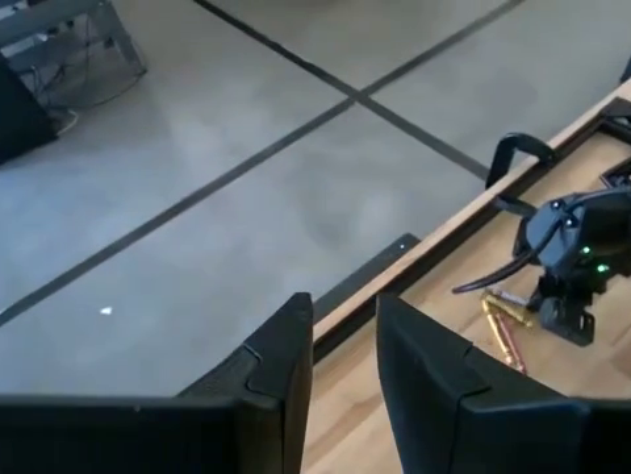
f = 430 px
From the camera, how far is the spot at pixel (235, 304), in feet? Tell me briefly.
5.4 feet, roughly.
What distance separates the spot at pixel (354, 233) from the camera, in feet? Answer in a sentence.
I'd estimate 5.9 feet.
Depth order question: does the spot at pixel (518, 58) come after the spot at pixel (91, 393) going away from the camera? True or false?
true
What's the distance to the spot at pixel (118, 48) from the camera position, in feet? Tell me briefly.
Somewhere near 9.1 feet.
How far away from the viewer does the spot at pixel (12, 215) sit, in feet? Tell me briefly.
Roughly 7.0 feet.
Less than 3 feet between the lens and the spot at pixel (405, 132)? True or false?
false
